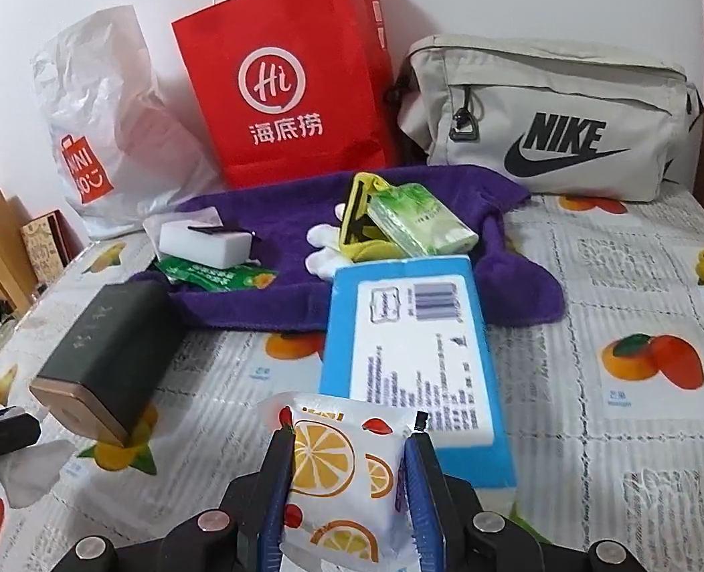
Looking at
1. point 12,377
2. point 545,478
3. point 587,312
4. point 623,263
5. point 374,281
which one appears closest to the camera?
point 545,478

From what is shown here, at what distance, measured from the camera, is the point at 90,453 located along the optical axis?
254 millimetres

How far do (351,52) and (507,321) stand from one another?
0.328 meters

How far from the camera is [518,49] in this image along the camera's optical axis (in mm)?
368

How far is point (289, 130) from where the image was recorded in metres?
0.478

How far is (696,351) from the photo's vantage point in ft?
0.737

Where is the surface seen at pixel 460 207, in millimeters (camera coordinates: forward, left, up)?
(403, -108, 81)

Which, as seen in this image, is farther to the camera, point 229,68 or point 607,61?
point 229,68

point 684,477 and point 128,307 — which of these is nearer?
point 684,477

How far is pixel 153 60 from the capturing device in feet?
1.796

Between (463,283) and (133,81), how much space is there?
1.562 feet

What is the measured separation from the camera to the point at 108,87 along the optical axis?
0.411 meters

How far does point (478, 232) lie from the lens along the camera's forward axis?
0.342 metres

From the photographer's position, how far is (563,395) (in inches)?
9.01

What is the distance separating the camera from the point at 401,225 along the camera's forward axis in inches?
12.03

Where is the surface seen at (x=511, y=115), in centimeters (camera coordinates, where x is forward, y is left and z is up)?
(38.9, -16.7, 18.5)

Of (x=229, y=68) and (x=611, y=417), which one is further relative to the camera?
(x=229, y=68)

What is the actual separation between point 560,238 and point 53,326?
22.91 inches

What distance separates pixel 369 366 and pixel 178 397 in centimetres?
17.3

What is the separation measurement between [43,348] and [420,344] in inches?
17.09

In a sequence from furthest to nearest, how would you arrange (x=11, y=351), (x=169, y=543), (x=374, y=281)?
1. (x=11, y=351)
2. (x=374, y=281)
3. (x=169, y=543)

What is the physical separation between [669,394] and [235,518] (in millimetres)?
271

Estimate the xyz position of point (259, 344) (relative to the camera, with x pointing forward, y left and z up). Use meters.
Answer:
(0.316, 0.072, -0.045)
